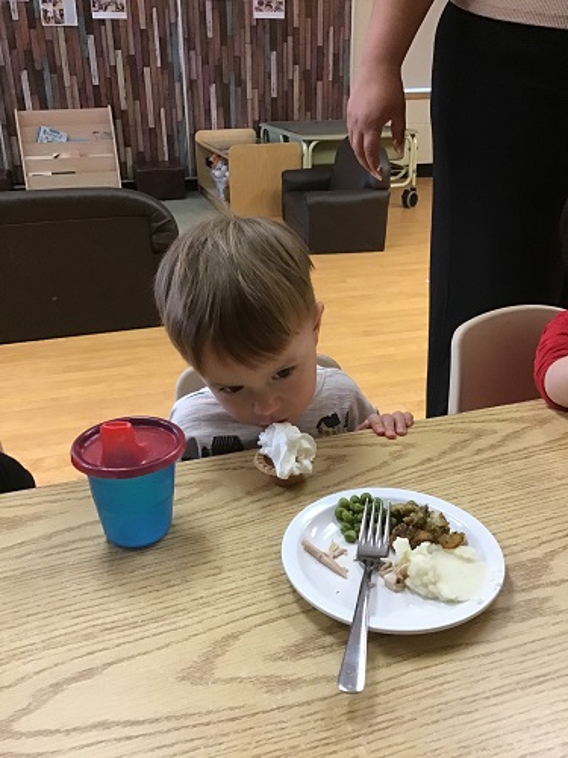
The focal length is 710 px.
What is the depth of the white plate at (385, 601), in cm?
66.5
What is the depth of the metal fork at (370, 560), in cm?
63.4
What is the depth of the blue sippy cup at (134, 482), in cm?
68.0
